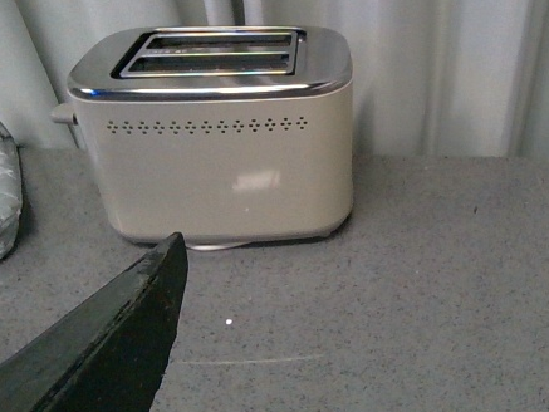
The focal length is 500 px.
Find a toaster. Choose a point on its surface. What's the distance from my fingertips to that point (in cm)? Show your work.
Where the fingertips would meet: pixel (380, 246), depth: about 10.0 cm
Toaster: pixel (216, 128), depth: about 42.0 cm
Ahead = object depth - fingertip depth = 42.0 - 10.0 = 32.0 cm
Right of the fingertips: about -11.2 cm
Down from the fingertips: about -2.7 cm
Total distance = sqrt(ahead^2 + right^2 + down^2) = sqrt(32.0^2 + (-11.2)^2 + (-2.7)^2) = 34.0 cm
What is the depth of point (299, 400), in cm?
36.3
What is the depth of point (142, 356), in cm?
8.1
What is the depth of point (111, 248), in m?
0.501
